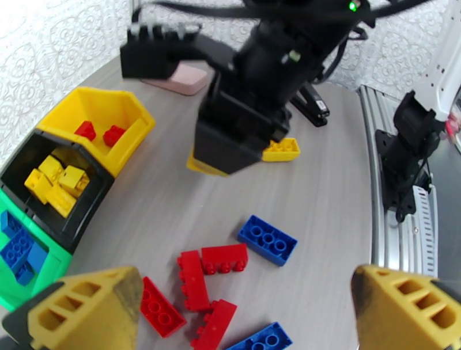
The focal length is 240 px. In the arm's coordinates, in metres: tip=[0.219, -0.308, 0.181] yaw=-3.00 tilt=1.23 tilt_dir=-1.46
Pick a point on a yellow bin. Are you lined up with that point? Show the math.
Yellow bin: pixel (106, 108)
Going straight down, the gripper lands at: (232, 319)
Offset right in the picture ~ -0.227 m
Offset up in the picture ~ 0.292 m
Picture right, in the arm's axes = (cos(yaw), sin(yaw)) = (cos(-3.00), sin(-3.00)) = (-0.990, -0.141)
Picture up, in the arm's axes = (-sin(yaw), cos(yaw)) = (0.141, -0.990)
Move = offset right * picture right + offset up * picture up = -0.227 * (-0.990, -0.141) + 0.292 * (0.141, -0.990) = (0.266, -0.257) m
Goal = tip + move = (0.219, -0.308) + (0.266, -0.257) = (0.485, -0.565) m
Length of the move = sqrt(0.266**2 + (-0.257)**2) = 0.370 m
Lined up (within 0.02 m)? 0.370 >= 0.02, so no
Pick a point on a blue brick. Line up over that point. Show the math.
Blue brick: pixel (263, 238)
Going straight down, the gripper lands at: (232, 319)
Offset right in the picture ~ 0.034 m
Offset up in the picture ~ 0.095 m
Picture right, in the arm's axes = (cos(yaw), sin(yaw)) = (cos(-3.00), sin(-3.00)) = (-0.990, -0.141)
Picture up, in the arm's axes = (-sin(yaw), cos(yaw)) = (0.141, -0.990)
Move = offset right * picture right + offset up * picture up = 0.034 * (-0.990, -0.141) + 0.095 * (0.141, -0.990) = (-0.020, -0.099) m
Goal = tip + move = (0.219, -0.308) + (-0.020, -0.099) = (0.199, -0.407) m
Length of the move = sqrt((-0.020)**2 + (-0.099)**2) = 0.101 m
Lined up before moving (within 0.02 m)? 0.101 >= 0.02, so no
